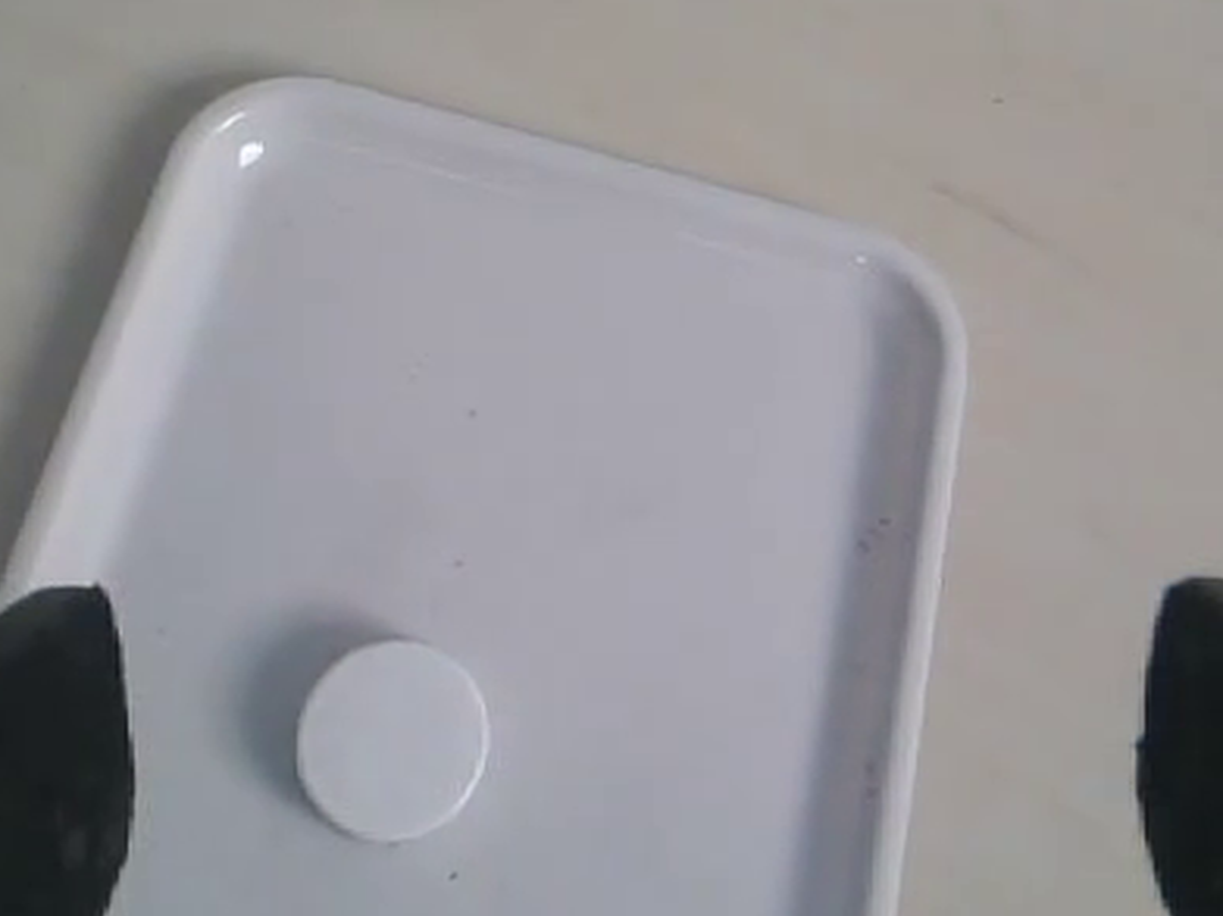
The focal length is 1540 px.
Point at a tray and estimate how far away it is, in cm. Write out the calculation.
Location: (658, 517)
Edge pixels: (13, 555), (927, 677)
Apparent size = √((927 − 13)² + (677 − 555)²) = 922 px
Real size ≈ 19.6 cm
Depth = focal length × real size / apparent size = 1540 × 19.6 / 922 = 32.7 cm
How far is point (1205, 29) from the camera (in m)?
0.42
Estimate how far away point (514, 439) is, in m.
0.35
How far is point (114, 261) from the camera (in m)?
0.35
